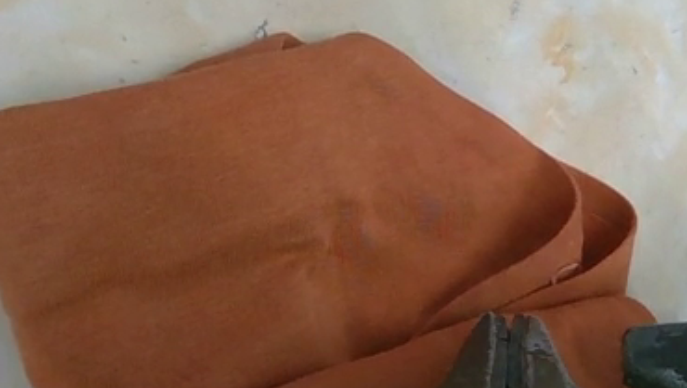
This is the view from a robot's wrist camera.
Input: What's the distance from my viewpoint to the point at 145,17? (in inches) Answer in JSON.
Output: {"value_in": 5.9}
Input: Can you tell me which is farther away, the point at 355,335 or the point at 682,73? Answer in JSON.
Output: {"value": "point at 682,73"}
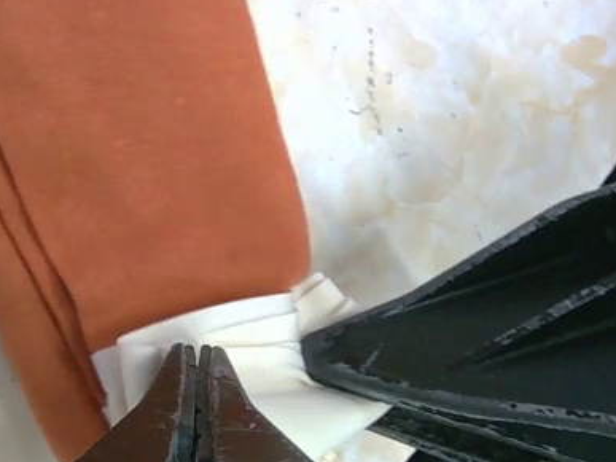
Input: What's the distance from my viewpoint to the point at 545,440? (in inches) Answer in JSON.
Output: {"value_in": 5.6}
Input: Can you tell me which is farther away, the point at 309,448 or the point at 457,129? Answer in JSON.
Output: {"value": "point at 457,129"}
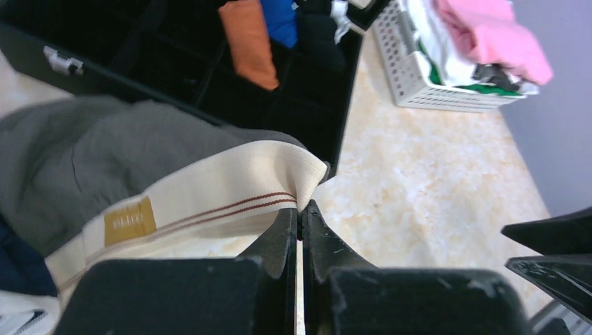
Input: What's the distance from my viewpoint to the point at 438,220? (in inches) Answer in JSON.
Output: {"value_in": 19.7}
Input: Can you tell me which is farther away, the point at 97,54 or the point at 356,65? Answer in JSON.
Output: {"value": "point at 356,65"}
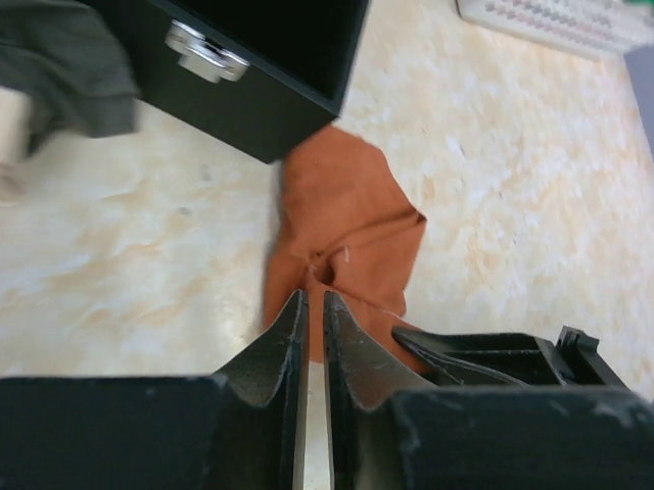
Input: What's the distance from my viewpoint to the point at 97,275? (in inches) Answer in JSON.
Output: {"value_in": 8.2}
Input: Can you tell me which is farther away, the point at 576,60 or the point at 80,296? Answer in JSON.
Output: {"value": "point at 576,60"}
